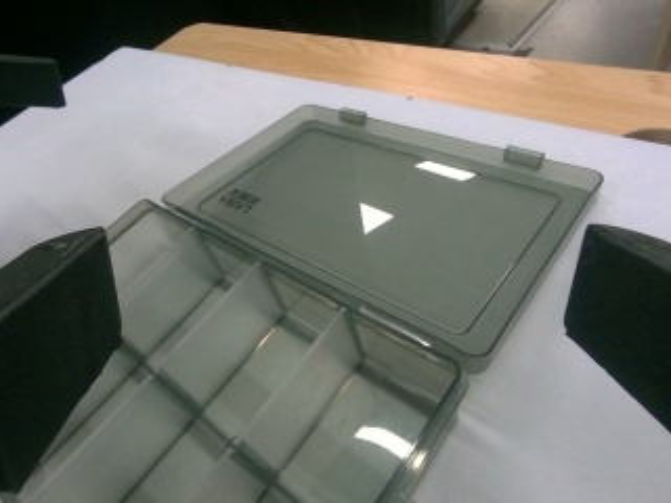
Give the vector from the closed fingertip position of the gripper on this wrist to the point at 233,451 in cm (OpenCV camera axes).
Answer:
(-3.6, 6.0, 3.6)

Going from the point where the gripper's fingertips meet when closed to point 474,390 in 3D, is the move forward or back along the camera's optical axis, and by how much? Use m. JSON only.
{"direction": "forward", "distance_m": 0.075}

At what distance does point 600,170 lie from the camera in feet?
0.818

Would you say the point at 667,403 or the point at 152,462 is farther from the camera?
the point at 152,462

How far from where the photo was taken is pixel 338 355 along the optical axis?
18.4 cm

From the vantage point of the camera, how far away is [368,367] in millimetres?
202

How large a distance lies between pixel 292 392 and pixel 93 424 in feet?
0.380

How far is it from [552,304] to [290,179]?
0.166 meters

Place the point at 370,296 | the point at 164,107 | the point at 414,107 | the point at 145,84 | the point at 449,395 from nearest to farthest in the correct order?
the point at 449,395
the point at 370,296
the point at 414,107
the point at 164,107
the point at 145,84

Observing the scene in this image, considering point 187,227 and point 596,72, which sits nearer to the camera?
point 187,227

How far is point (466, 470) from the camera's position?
0.558 feet

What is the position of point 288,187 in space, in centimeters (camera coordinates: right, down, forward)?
(-3.0, -4.0, 28.4)

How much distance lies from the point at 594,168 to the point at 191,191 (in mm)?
226

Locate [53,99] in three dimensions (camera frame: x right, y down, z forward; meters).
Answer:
(-0.152, -0.082, 0.236)

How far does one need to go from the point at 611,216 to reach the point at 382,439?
0.155 metres

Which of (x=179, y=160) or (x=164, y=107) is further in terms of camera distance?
(x=164, y=107)

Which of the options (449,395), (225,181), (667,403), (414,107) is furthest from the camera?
(414,107)

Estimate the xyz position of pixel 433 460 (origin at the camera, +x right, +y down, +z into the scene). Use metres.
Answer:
(0.037, 0.079, 0.174)

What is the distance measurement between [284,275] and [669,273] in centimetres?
14.2

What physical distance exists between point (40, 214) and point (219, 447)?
0.257 metres

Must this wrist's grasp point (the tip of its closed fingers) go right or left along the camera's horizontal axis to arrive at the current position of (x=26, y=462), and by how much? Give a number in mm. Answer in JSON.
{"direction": "left", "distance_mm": 43}

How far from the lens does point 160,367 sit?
175 millimetres

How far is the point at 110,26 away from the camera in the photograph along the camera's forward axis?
2.757 ft

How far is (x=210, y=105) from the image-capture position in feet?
1.282

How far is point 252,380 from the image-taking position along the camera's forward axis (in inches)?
8.26

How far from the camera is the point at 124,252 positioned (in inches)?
9.78

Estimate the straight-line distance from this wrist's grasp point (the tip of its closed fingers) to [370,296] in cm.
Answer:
11.6
